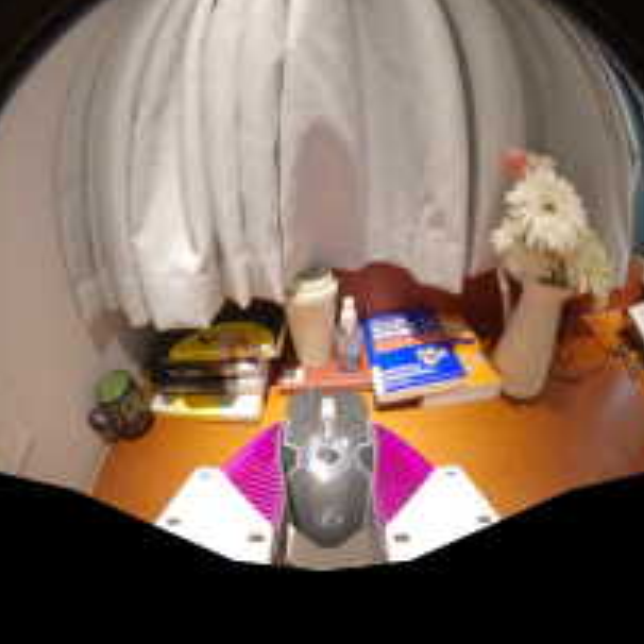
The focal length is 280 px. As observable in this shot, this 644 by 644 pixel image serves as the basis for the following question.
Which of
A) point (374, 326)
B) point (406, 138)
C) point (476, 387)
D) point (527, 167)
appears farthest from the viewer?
point (374, 326)

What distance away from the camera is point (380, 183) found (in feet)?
1.395

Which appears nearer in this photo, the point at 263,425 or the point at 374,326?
the point at 263,425

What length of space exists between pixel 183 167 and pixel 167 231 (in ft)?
0.259

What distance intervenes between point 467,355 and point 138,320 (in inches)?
20.97

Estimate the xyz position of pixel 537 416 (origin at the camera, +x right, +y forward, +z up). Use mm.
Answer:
(371, 350, -164)

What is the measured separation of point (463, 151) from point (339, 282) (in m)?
0.335

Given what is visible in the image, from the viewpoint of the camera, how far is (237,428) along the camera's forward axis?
0.417m

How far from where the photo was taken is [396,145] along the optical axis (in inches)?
14.64

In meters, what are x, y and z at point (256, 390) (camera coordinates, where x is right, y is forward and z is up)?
(-0.106, 0.437, -0.111)

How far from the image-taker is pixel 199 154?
0.249 m

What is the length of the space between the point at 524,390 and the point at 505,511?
0.742ft

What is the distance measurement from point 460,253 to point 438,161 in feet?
0.414

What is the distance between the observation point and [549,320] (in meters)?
0.327

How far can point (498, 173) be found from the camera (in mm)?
314

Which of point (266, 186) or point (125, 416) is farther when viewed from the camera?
point (125, 416)

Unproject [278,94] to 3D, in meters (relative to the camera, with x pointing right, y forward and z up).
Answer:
(-0.051, 0.240, 0.266)

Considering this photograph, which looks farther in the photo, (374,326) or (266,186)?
(374,326)

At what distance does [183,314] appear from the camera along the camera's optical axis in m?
0.310

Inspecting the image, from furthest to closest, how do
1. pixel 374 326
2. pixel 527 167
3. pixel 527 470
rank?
pixel 374 326 → pixel 527 470 → pixel 527 167

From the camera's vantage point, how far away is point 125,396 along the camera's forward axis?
1.178 feet

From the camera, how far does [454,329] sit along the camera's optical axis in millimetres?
521

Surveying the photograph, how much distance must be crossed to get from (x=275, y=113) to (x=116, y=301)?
396 millimetres
